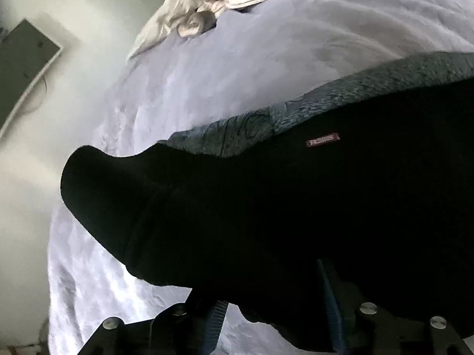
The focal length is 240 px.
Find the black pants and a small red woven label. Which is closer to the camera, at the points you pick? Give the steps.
Black pants: pixel (350, 217), depth: about 14.0 cm
Small red woven label: pixel (323, 139), depth: about 16.1 cm
Compare the depths: 14.0 < 16.1
Closer to the camera: black pants
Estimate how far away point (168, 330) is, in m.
0.064
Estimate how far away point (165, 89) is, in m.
0.351
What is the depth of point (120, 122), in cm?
41.2
